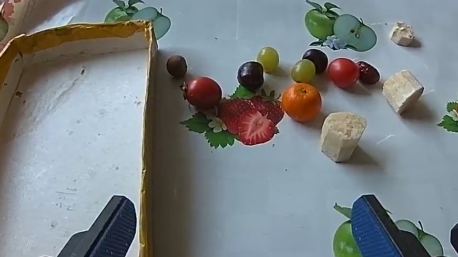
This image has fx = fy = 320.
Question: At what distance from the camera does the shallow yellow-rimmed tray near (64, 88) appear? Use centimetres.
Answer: Roughly 31.6 centimetres.

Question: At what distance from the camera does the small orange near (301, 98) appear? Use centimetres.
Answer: Roughly 27.9 centimetres.

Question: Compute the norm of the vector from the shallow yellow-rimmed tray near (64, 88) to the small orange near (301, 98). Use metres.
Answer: Roughly 0.249 metres.

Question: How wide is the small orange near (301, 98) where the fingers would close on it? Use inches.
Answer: Roughly 1.4 inches.

